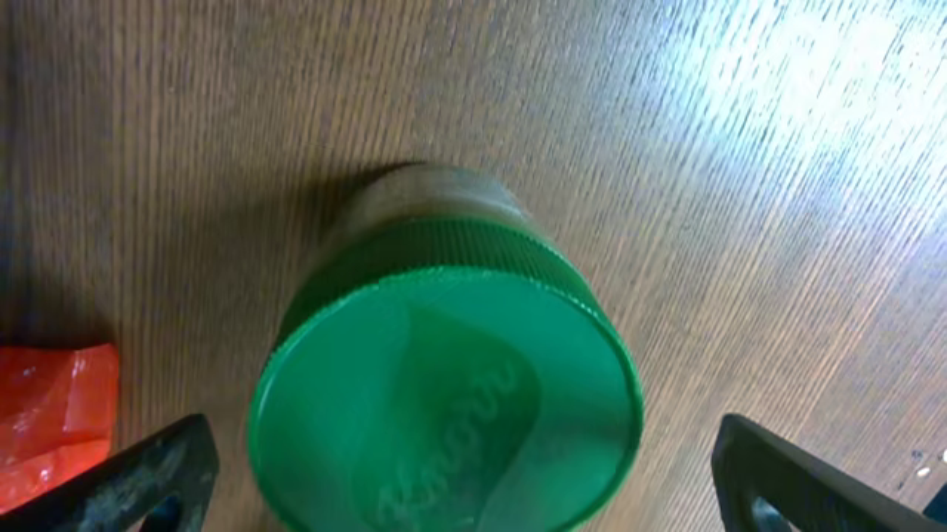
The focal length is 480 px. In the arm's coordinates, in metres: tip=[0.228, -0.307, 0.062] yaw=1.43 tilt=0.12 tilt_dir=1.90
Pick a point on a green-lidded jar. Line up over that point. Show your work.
Green-lidded jar: pixel (449, 408)
Where the gripper would land: (468, 440)
Gap right in the picture ≈ -0.005 m
Gap up in the picture ≈ 0.018 m
Picture right, in the arm's axes = (cos(yaw), sin(yaw)) = (cos(1.43), sin(1.43)) = (0.140, 0.990)
Picture up, in the arm's axes = (-sin(yaw), cos(yaw)) = (-0.990, 0.140)
Move = gap right * picture right + gap up * picture up = -0.005 * (0.140, 0.990) + 0.018 * (-0.990, 0.140) = (-0.019, -0.002) m
New position = tip + move = (0.228, -0.307) + (-0.019, -0.002) = (0.209, -0.309) m
Distance to move = sqrt((-0.019)^2 + (-0.002)^2) = 0.019 m
Lined up before the move (within 0.02 m)? 0.019 < 0.02, so yes
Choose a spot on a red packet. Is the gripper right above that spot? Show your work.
Red packet: pixel (56, 383)
Where the gripper would land: (468, 440)
Gap right in the picture ≈ -0.119 m
Gap up in the picture ≈ -0.018 m, ignoring height (the point only appears above the landing spot because of the viewpoint)
Picture right, in the arm's axes = (cos(yaw), sin(yaw)) = (cos(1.43), sin(1.43)) = (0.140, 0.990)
Picture up, in the arm's axes = (-sin(yaw), cos(yaw)) = (-0.990, 0.140)
Move = gap right * picture right + gap up * picture up = -0.119 * (0.140, 0.990) + (-0.018) * (-0.990, 0.140) = (0.001, -0.120) m
New position = tip + move = (0.228, -0.307) + (0.001, -0.120) = (0.229, -0.427) m
Distance to move = sqrt(0.001^2 + (-0.120)^2) = 0.120 m
Lined up (within 0.02 m)? 0.120 >= 0.02, so no
